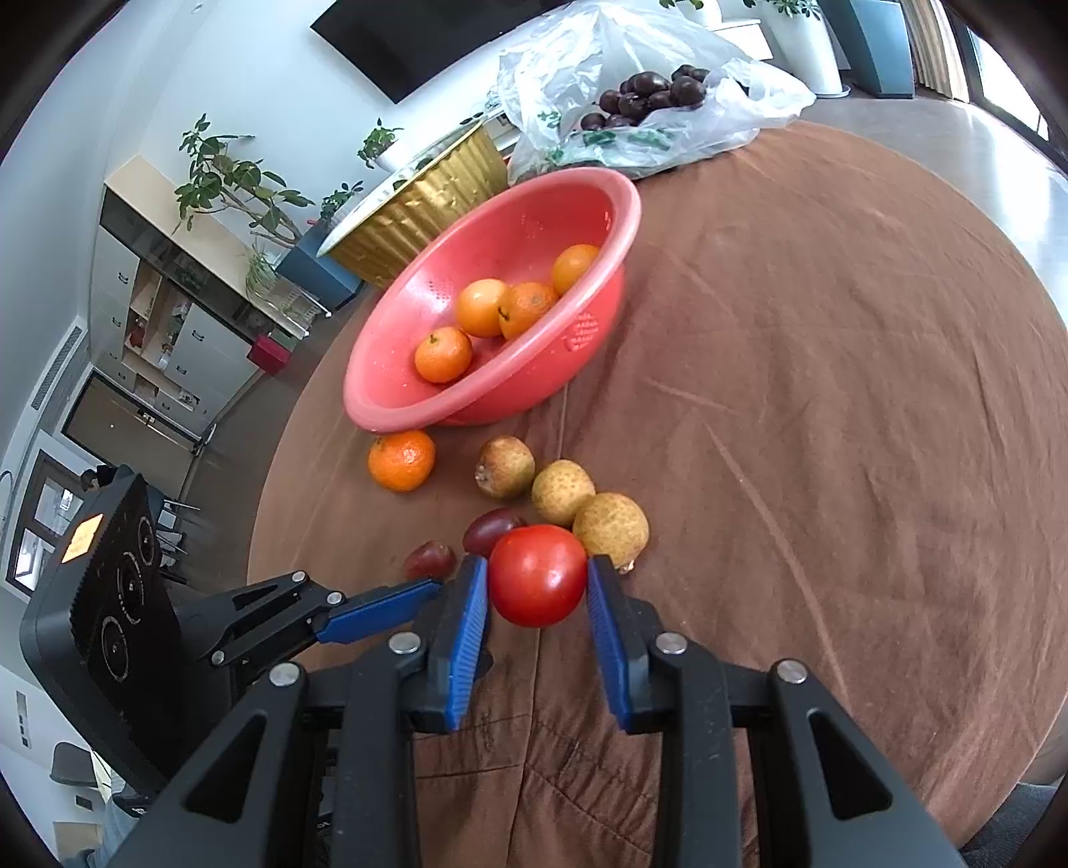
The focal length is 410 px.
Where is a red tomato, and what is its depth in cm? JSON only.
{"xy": [535, 577], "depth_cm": 11.2}
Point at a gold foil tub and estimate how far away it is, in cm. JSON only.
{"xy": [376, 245], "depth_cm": 32.3}
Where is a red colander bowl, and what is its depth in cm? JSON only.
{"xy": [513, 239], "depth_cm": 25.7}
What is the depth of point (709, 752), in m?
0.049
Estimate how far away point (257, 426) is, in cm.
239.4
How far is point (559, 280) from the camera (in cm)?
20.0
